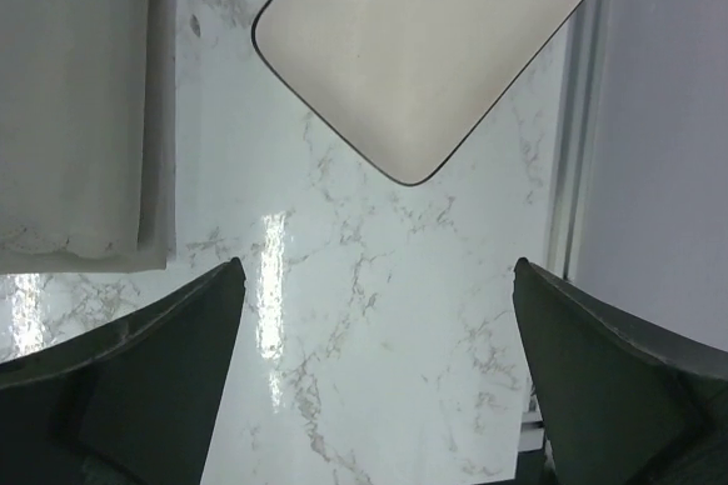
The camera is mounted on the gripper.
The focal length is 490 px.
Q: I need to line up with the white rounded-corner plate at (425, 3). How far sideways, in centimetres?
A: right by 3.5cm
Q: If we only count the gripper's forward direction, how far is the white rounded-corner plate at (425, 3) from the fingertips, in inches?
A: 10.1in
